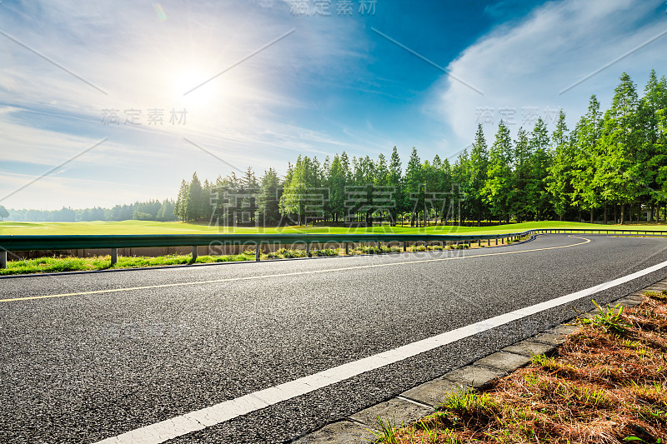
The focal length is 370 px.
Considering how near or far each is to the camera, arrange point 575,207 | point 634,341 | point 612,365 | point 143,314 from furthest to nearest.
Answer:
point 575,207
point 143,314
point 634,341
point 612,365

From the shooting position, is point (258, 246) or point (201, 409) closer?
point (201, 409)

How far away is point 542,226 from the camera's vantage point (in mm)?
50844

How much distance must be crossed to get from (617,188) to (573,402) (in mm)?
61231

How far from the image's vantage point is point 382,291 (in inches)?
230

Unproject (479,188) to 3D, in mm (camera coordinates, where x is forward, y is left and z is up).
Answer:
(69875, -27543, 6277)

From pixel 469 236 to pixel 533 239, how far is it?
29.5ft

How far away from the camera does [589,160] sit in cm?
5547

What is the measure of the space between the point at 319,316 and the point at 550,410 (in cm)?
259

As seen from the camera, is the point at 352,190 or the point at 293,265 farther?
the point at 352,190

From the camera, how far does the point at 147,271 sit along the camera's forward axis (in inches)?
309

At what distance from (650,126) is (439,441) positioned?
6700cm

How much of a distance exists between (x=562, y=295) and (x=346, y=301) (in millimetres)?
3286

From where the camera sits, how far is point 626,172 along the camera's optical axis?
4853 cm

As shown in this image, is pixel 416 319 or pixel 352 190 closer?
pixel 416 319

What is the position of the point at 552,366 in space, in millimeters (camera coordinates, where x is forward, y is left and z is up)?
(2648, -1561, -1029)

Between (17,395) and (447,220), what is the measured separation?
7997cm

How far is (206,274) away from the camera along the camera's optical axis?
7.32 m

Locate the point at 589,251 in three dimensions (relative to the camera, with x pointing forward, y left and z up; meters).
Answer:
(13.68, -9.42, -1.08)

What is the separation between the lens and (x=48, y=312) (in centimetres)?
416

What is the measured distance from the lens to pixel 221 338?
3.40m

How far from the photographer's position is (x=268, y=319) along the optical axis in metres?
4.07

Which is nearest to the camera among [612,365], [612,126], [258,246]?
[612,365]
